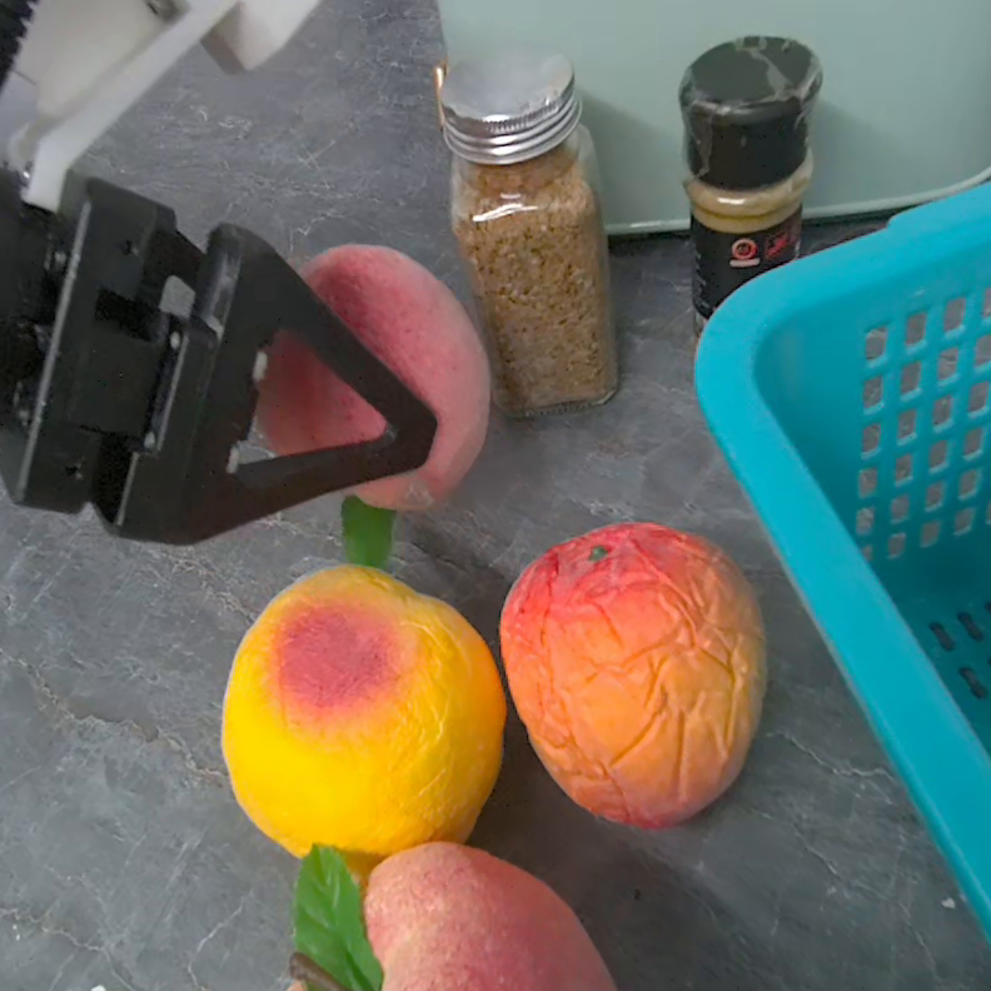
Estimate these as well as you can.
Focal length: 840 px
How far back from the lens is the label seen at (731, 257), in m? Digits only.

0.281

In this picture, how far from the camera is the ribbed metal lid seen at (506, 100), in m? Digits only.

0.250

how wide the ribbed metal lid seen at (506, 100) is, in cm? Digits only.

4.1

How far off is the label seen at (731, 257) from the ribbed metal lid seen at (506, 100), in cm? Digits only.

8.8

